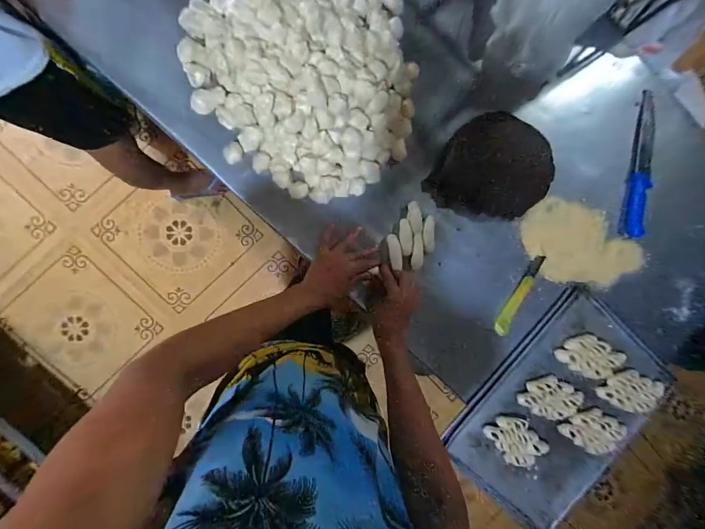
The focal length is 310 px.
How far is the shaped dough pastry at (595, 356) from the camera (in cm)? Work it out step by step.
Edges: (564, 340), (614, 373)
True size ~ 12.2 cm
Size in the image = sqrt((614 - 564)**2 + (373 - 340)**2) = 60 px
Depth = focal length * true size / size in the image = 310 * 12.2 / 60 = 63.0 cm
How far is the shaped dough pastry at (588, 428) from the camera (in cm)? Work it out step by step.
Edges: (571, 416), (619, 446)
True size ~ 11.9 cm
Size in the image = sqrt((619 - 571)**2 + (446 - 416)**2) = 57 px
Depth = focal length * true size / size in the image = 310 * 11.9 / 57 = 64.7 cm
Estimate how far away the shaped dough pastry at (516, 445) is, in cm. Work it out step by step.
Edges: (494, 418), (535, 464)
True size ~ 12.5 cm
Size in the image = sqrt((535 - 494)**2 + (464 - 418)**2) = 62 px
Depth = focal length * true size / size in the image = 310 * 12.5 / 62 = 62.5 cm
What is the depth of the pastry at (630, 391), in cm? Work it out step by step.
Edges: (606, 380), (658, 403)
True size ~ 12.1 cm
Size in the image = sqrt((658 - 606)**2 + (403 - 380)**2) = 57 px
Depth = focal length * true size / size in the image = 310 * 12.1 / 57 = 65.8 cm
